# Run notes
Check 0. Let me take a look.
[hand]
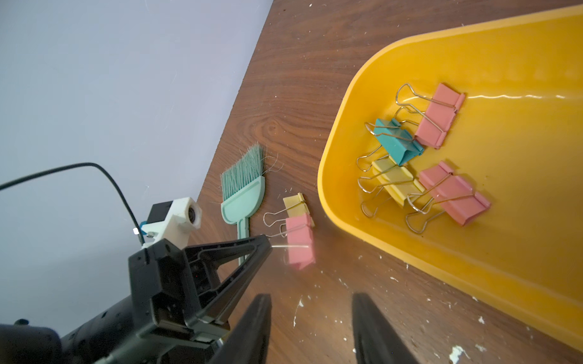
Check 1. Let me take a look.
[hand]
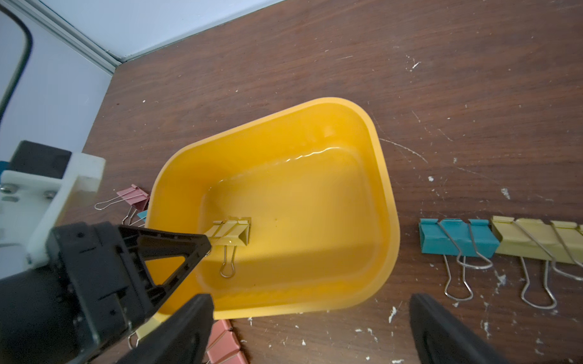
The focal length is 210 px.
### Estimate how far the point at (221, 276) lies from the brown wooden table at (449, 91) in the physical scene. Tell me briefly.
Straight line: 32.6 centimetres.

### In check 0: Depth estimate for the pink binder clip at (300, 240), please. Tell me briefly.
26.5 centimetres, roughly.

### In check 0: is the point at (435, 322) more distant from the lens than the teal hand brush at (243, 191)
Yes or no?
no

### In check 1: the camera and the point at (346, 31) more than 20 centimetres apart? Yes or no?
yes

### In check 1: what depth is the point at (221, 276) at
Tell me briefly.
25.3 centimetres.

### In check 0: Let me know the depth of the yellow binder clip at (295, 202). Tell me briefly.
30.1 centimetres or so.

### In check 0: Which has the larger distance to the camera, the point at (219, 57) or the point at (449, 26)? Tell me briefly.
The farther one is the point at (219, 57).

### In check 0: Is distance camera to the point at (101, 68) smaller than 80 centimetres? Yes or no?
yes

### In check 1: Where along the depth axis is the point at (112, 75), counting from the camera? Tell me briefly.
It's roughly 59.2 centimetres from the lens.

